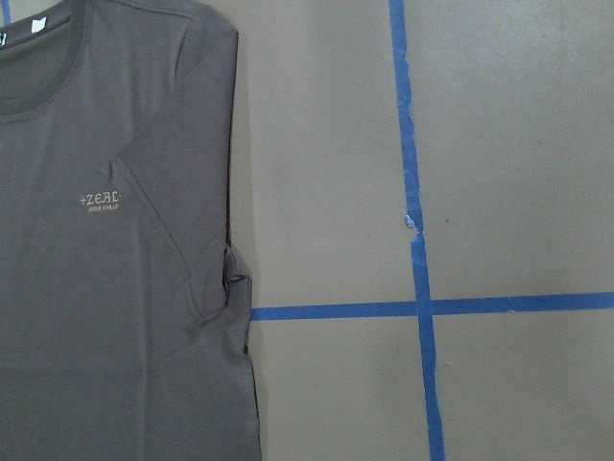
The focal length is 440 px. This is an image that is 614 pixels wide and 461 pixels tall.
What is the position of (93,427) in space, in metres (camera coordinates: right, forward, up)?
(-0.196, 0.403, -0.181)

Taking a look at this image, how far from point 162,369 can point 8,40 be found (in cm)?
38.1

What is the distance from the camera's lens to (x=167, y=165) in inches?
15.14

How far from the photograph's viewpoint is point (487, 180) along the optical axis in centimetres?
29.1

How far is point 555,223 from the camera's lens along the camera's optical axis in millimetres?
276

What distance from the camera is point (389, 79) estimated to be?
31.6 cm

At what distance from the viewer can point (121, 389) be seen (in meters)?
0.393

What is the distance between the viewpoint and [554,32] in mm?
280

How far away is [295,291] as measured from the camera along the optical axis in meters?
0.337

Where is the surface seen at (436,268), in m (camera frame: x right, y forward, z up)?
(0.087, 0.300, -0.027)

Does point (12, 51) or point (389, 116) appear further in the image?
point (12, 51)

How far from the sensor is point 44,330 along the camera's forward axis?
429mm

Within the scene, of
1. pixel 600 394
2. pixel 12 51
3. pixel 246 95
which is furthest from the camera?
pixel 12 51

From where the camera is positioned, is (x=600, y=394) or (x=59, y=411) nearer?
(x=600, y=394)

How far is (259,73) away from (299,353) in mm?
222

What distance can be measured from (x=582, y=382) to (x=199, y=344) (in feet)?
0.894

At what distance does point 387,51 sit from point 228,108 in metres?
0.133

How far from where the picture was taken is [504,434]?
282 mm

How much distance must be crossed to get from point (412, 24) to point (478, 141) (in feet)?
0.317

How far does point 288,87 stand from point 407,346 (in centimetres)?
21.2

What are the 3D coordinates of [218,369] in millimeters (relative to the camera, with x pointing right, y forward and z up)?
(-72, 355, -112)

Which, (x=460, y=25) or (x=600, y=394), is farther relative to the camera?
(x=460, y=25)

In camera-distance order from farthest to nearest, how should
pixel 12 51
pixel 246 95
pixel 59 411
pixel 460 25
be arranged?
pixel 12 51 → pixel 59 411 → pixel 246 95 → pixel 460 25
